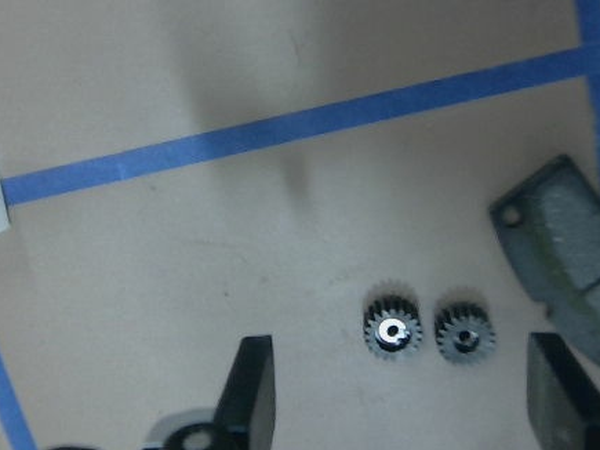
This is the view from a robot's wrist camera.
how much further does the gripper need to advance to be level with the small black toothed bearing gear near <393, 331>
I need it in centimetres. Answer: Something like 7.7 centimetres.
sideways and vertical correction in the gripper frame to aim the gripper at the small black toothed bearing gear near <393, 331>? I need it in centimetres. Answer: Move the gripper 0.3 centimetres to the right and 2.5 centimetres down.
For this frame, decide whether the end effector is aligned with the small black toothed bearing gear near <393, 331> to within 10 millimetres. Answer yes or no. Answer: No
